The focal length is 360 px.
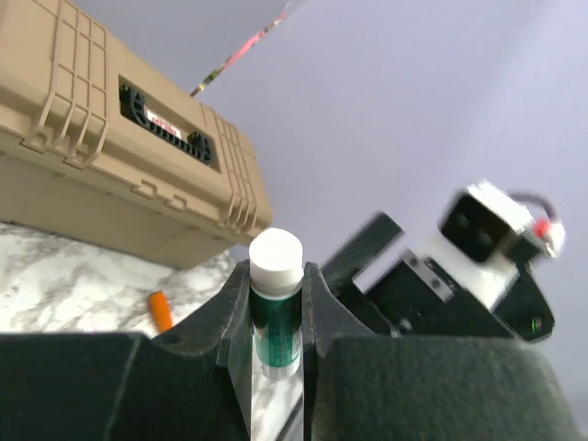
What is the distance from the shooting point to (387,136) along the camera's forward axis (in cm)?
73.6

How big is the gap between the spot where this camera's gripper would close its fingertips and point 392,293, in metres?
0.14

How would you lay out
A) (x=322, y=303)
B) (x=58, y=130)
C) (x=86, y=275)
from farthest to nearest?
(x=86, y=275) > (x=58, y=130) > (x=322, y=303)

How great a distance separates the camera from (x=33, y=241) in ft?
1.58

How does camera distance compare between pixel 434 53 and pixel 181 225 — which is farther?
pixel 434 53

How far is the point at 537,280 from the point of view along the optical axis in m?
0.67

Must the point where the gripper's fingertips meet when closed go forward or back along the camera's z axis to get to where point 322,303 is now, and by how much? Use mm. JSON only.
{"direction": "back", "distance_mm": 51}

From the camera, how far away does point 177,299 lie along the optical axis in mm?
649

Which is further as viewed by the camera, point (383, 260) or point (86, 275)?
point (383, 260)

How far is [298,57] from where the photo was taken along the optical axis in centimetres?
78.2

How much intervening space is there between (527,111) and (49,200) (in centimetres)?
76.7

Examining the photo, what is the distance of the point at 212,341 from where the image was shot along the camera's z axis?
7.1 centimetres

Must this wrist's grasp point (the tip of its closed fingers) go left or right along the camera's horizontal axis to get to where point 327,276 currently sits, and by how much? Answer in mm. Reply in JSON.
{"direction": "right", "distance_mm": 26}

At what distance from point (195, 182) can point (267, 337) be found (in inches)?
15.20

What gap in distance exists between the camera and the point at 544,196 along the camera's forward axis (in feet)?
2.13

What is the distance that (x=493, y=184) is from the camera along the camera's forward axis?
677mm

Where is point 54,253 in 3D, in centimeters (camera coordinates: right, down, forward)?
(-33.9, 3.9, 49.8)

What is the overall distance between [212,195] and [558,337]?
685 mm

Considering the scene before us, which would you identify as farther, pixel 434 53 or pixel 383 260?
pixel 383 260

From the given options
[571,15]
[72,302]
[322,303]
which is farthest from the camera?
[571,15]

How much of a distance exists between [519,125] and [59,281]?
78.7 centimetres

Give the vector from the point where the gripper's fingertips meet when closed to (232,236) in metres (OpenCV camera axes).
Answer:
(-0.097, 0.000, 0.436)

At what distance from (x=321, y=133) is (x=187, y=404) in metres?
0.77

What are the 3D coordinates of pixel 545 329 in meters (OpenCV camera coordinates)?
(0.196, 0.082, 0.281)

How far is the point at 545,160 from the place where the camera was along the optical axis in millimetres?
641

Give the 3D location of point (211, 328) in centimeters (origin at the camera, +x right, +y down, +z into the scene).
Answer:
(-1.9, 2.3, 8.1)

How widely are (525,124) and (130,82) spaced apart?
653 mm
